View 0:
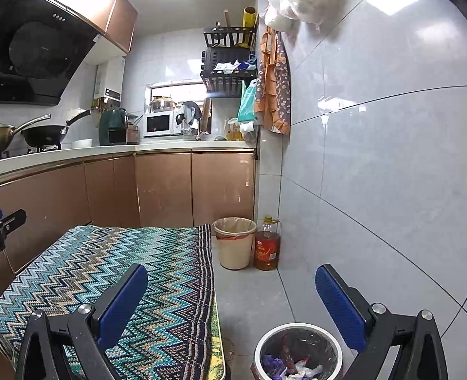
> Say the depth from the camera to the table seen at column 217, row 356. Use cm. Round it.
24
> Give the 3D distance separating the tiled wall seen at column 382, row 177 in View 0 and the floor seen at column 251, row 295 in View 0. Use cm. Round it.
93
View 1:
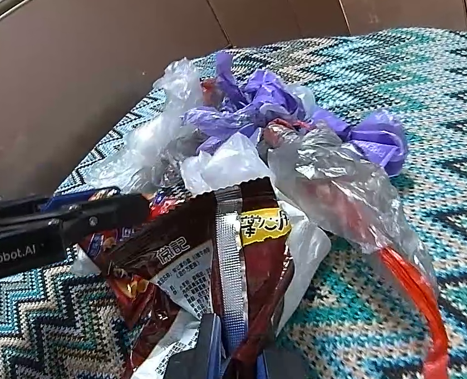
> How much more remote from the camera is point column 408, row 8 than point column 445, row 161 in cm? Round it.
74
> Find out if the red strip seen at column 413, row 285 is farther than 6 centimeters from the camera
yes
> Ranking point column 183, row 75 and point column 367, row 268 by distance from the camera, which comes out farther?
point column 183, row 75
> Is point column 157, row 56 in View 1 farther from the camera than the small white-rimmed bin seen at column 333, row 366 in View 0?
yes
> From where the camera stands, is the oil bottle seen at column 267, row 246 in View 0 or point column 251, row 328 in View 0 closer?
point column 251, row 328 in View 0
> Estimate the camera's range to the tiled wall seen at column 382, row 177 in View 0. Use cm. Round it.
35
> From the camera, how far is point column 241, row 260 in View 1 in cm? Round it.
11
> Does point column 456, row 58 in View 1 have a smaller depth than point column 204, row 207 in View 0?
yes
